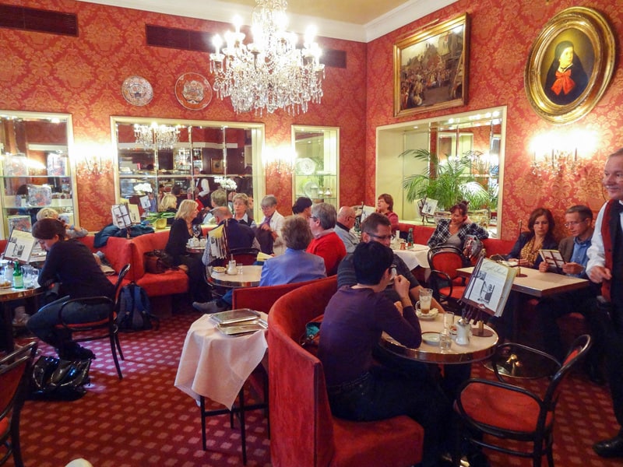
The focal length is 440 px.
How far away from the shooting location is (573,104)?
200 inches

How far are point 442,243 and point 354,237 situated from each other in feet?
6.50

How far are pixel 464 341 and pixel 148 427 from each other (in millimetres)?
2266

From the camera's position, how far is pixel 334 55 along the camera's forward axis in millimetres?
8258

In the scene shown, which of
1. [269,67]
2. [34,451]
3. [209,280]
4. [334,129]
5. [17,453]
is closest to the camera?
[17,453]

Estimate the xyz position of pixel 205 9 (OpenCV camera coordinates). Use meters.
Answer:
(-1.73, -3.64, 7.12)

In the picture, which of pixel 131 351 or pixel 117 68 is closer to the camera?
pixel 131 351

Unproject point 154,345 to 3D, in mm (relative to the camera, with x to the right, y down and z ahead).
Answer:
(-1668, 1196, 4660)

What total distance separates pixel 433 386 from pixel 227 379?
4.00 feet

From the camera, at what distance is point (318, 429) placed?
1795 millimetres

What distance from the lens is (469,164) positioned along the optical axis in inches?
276

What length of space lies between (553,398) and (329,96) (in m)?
7.16

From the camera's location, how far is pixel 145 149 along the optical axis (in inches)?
285

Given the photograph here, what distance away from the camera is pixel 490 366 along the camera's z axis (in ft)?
13.4

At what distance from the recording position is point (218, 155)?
308 inches

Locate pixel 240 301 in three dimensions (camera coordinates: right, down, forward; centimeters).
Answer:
(-50, 48, 310)

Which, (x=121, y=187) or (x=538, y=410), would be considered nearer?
(x=538, y=410)

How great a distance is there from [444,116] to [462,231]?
84.4 inches

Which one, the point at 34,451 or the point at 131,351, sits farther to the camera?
the point at 131,351

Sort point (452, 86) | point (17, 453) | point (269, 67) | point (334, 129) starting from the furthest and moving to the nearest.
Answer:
1. point (334, 129)
2. point (452, 86)
3. point (269, 67)
4. point (17, 453)

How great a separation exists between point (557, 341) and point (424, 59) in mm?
4925

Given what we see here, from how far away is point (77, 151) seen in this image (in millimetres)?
6590

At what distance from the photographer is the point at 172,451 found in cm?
284
